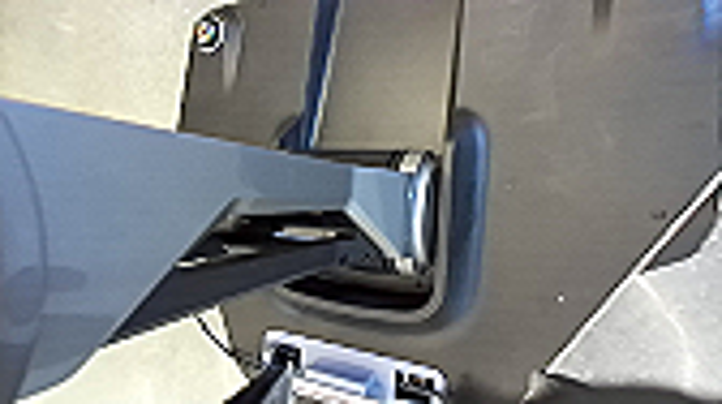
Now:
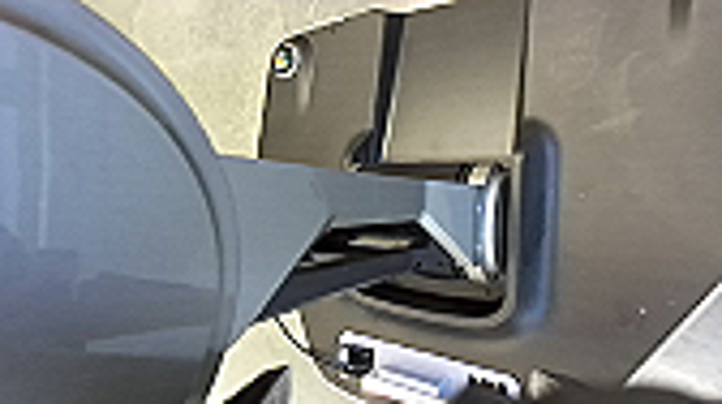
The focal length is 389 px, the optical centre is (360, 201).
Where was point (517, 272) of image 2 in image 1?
[446, 265]
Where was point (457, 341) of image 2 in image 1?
[385, 337]
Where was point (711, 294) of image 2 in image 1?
[624, 282]
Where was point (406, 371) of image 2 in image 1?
[335, 371]
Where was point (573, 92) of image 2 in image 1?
[503, 82]
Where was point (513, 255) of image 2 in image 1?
[442, 247]
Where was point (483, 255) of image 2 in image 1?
[413, 246]
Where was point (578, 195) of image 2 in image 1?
[505, 186]
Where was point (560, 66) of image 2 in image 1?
[492, 55]
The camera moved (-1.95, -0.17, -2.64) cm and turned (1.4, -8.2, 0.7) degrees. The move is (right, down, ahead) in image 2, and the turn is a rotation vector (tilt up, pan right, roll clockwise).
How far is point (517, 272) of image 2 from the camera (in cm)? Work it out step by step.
In image 1: (446, 265)
Lens distortion: small
Without the rotation = (446, 265) rotated by (-1.4, 8.2, -0.7) degrees = (508, 276)
Disparity in x = 508 − 517 = -9 px, too small to triangulate
Depth ≈ 37.1 cm
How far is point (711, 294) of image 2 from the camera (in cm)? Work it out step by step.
In image 1: (624, 282)
Lens distortion: small
Without the rotation = (624, 282) rotated by (-1.4, 8.2, -0.7) degrees = (718, 298)
Disparity in x = 718 − 711 = 7 px, too small to triangulate
Depth ≈ 32.0 cm
